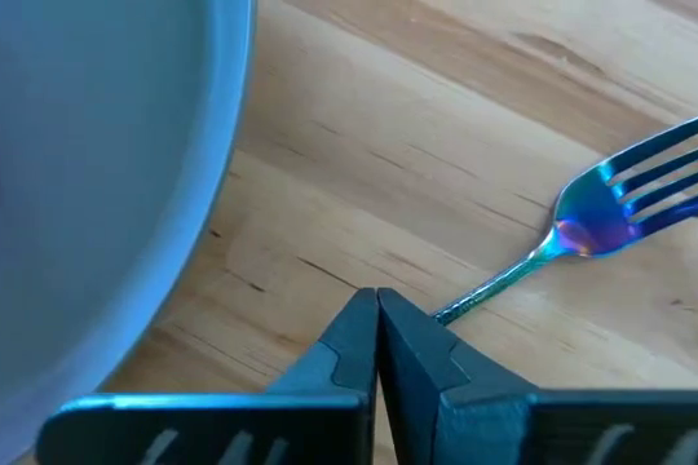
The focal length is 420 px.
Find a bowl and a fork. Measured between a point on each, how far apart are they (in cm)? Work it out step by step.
Bowl: at (95, 83), depth: about 11.9 cm
Fork: at (595, 227), depth: about 11.7 cm
Gap across the image: about 14.8 cm
Depth gap = 11.9 - 11.7 = 0.2 cm
Distance = sqrt(gap across the image^2 + depth gap^2) = sqrt(14.8^2 + 0.2^2) = 14.8 cm
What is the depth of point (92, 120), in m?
0.119
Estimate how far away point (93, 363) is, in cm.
11.9
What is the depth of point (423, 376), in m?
0.065
